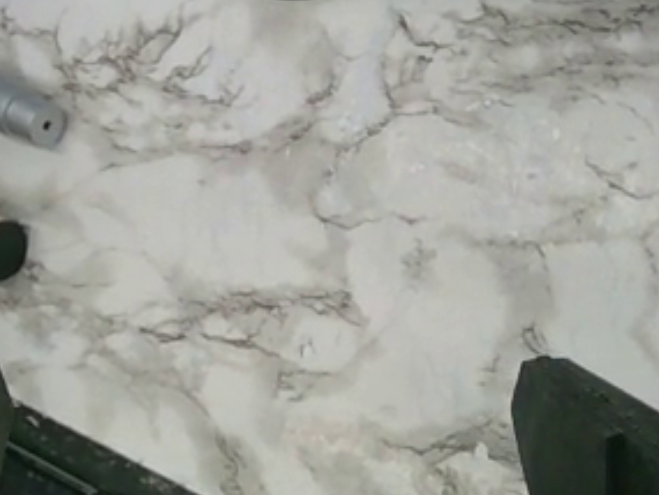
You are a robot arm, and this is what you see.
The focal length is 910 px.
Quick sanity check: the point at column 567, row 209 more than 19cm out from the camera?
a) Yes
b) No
a
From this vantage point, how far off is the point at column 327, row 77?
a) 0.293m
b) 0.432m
b
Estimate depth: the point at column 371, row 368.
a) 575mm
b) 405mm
b
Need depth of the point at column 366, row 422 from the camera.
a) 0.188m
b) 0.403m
b
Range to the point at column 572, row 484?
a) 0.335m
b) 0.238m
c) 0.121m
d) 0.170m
c
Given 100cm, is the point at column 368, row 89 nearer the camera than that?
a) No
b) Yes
b
